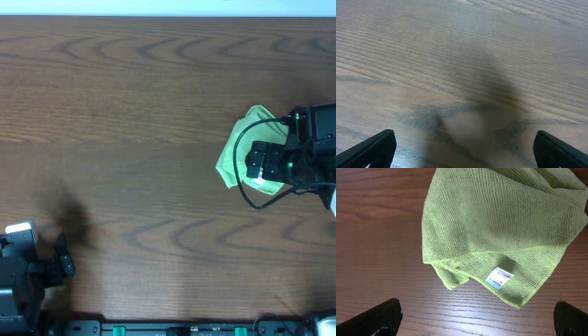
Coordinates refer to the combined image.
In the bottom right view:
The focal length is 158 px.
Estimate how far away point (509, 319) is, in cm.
20.3
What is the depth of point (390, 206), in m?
0.238
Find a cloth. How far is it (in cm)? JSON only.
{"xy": [502, 226], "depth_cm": 14.6}
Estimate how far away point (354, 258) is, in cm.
26.1
